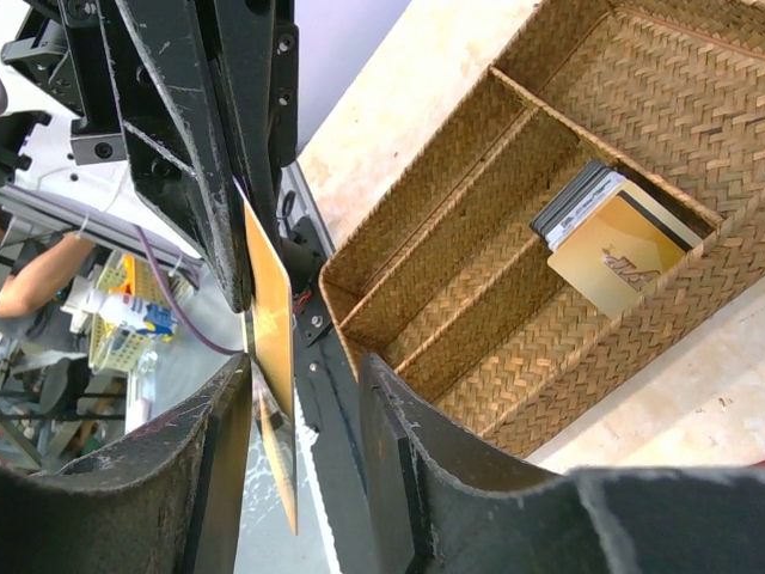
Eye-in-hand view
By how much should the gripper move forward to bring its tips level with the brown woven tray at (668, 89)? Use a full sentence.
For the fingertips to be even with the brown woven tray at (668, 89), the arm must advance 10.3 in.
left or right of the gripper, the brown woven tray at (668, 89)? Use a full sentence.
With the gripper as reference, the brown woven tray at (668, 89) sits to the right.
